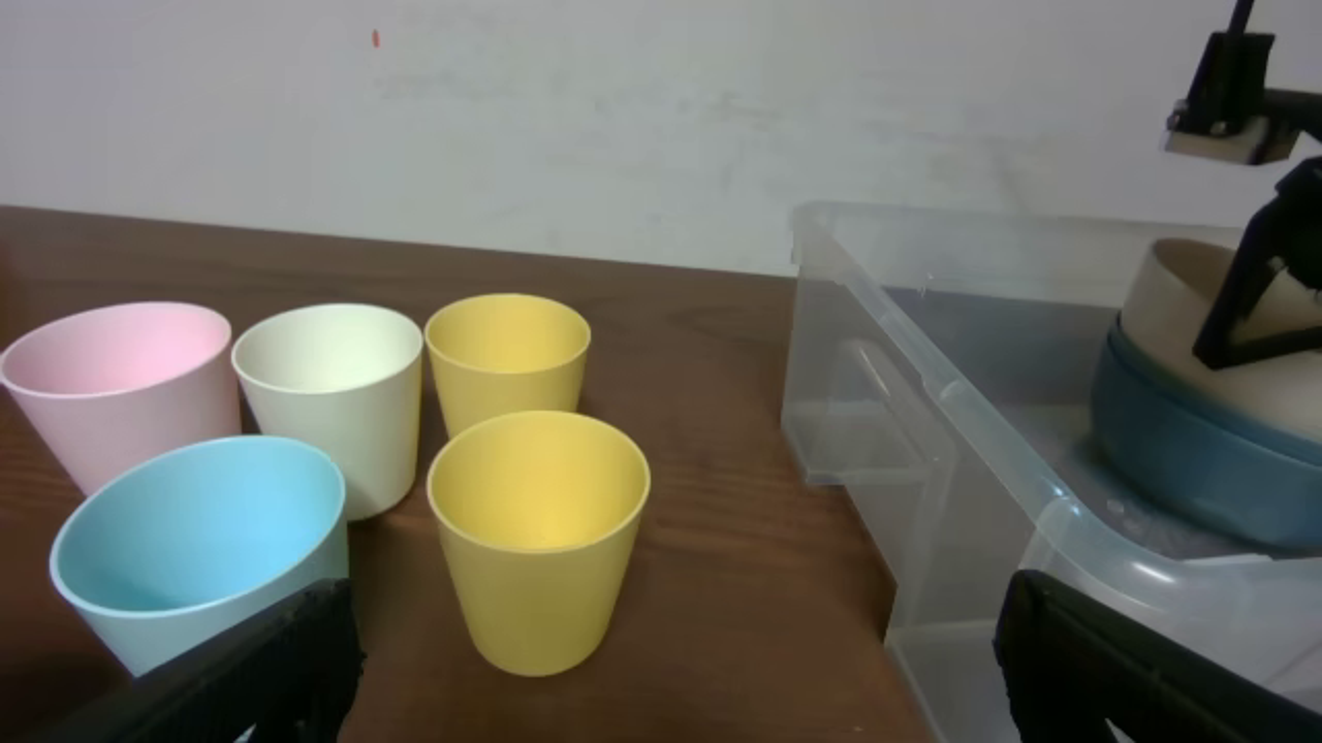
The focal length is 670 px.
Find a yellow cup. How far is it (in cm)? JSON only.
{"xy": [540, 477], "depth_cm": 27.3}
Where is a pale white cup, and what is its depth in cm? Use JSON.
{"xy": [327, 360], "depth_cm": 32.5}
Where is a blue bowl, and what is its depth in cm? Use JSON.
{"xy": [1219, 465], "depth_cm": 33.6}
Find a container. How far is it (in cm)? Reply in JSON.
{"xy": [957, 306], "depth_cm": 40.8}
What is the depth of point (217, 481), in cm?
23.5
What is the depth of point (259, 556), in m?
0.248
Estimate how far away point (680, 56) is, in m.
0.516
